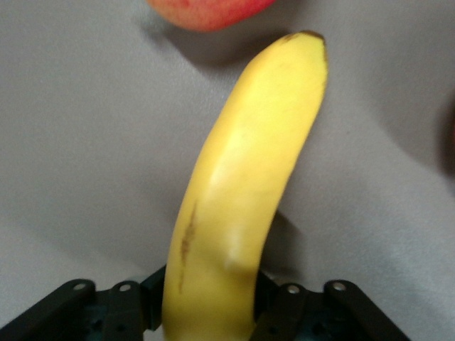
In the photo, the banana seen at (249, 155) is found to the right of the gripper.
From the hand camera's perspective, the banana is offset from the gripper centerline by 74 mm up.
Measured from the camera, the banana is 102 mm away.
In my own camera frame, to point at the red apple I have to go up.
